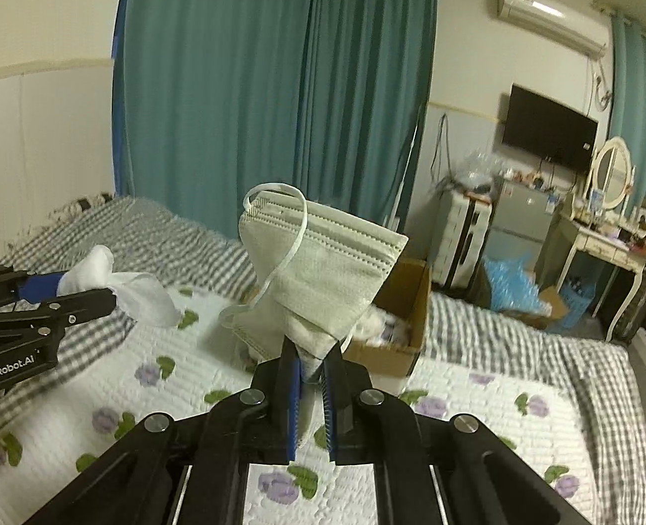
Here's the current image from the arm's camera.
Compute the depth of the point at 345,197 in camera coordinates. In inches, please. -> 92.1 in
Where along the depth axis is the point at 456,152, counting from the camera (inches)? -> 74.1 in
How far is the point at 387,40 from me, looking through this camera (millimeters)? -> 1722 mm
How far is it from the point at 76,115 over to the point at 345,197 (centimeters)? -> 195.3 cm
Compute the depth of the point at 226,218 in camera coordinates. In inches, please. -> 65.3 in
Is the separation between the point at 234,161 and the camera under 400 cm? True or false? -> True
